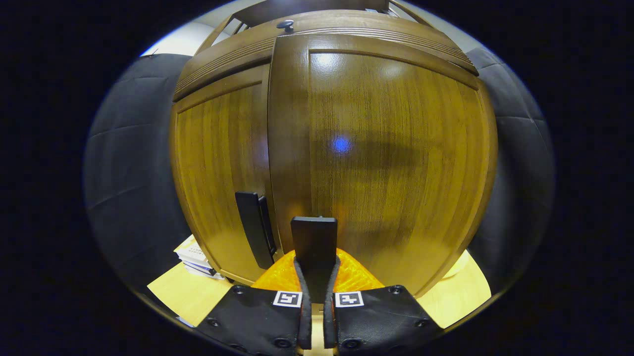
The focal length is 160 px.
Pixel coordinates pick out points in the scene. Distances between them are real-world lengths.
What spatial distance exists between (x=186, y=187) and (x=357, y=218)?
330mm

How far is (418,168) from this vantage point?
17.5cm

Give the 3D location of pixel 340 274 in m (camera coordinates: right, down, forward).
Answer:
(0.015, 0.070, 0.088)

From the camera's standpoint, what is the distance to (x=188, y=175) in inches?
9.08

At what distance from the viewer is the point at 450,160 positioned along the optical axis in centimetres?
15.9

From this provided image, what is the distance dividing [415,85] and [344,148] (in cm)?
13.8

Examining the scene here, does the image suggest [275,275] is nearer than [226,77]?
Yes

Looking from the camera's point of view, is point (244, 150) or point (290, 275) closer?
point (290, 275)

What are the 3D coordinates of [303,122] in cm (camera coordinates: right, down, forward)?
(-1.7, -7.9, 17.6)

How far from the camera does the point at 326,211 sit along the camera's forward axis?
0.675 feet

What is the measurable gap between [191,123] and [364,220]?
33.5 centimetres

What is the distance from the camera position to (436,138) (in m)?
0.154

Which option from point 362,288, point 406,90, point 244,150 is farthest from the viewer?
point 244,150

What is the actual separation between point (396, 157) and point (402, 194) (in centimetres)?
5.7

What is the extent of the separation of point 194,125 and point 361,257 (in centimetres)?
38.2

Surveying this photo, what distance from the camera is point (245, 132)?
0.183 meters

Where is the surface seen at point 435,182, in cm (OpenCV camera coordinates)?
(16.3, 0.1, 17.6)

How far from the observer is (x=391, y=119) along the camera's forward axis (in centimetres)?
15.9

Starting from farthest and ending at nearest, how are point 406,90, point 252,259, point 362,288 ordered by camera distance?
1. point 252,259
2. point 406,90
3. point 362,288

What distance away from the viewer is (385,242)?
0.220 metres

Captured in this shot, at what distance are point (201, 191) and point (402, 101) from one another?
35.6cm

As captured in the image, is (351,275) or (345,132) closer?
(351,275)

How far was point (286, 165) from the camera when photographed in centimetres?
19.1
